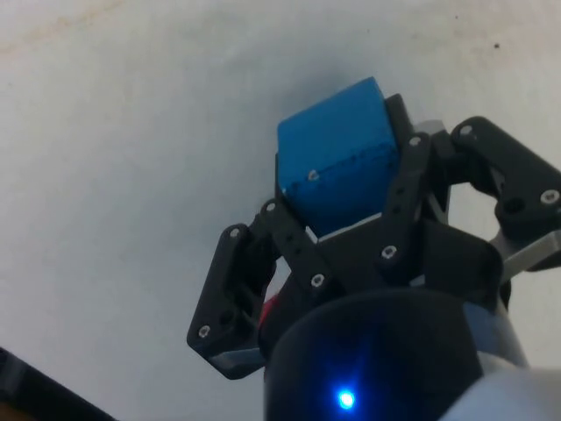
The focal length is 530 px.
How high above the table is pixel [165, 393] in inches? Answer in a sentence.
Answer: Its height is 0.0in.
